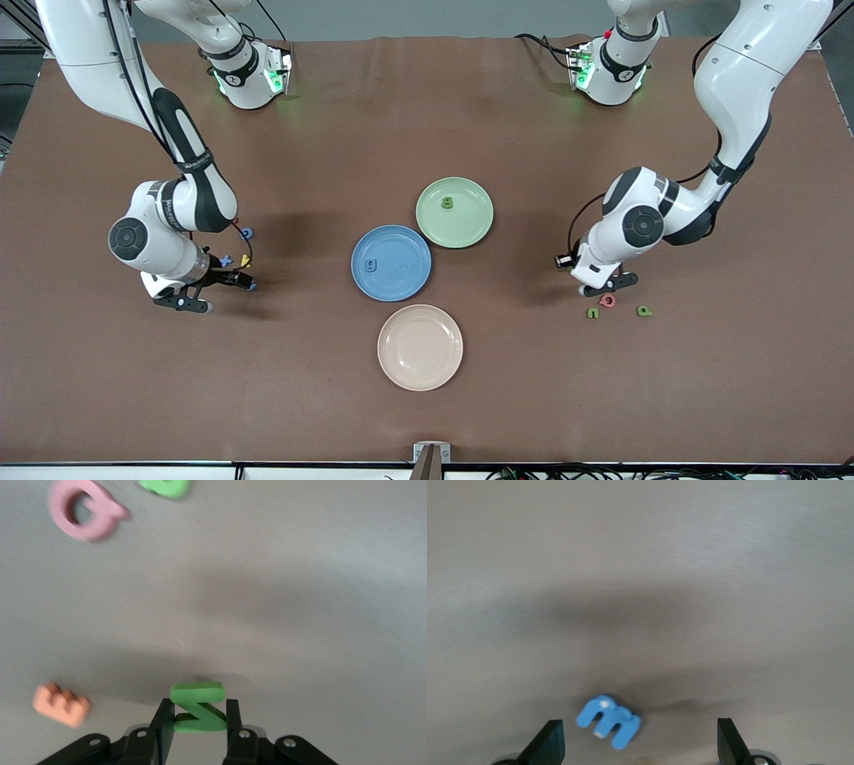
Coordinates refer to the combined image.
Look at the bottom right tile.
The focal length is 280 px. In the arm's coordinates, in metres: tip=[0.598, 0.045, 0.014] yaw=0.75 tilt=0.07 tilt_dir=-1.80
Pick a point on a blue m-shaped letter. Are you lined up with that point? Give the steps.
Blue m-shaped letter: at (607, 720)
Spot straight below the gripper: (644, 709)
Gap right in the image ≈ -0.023 m
Gap up in the image ≈ -0.004 m
Image right, in the arm's axes = (cos(yaw), sin(yaw)) = (cos(0.75), sin(0.75)) = (0.732, 0.682)
Image up, in the arm's axes = (-sin(yaw), cos(yaw)) = (-0.682, 0.732)
Move = gap right × image right + gap up × image up = -0.023 × (0.732, 0.682) + (-0.004) × (-0.682, 0.732) = (-0.014, -0.019) m
New position = tip + move = (0.598, 0.045) + (-0.014, -0.019) = (0.584, 0.026) m
Distance to move = √((-0.014)² + (-0.019)²) = 0.024 m
Lined up (within 0.02 m)? 0.024 ≥ 0.02, so no
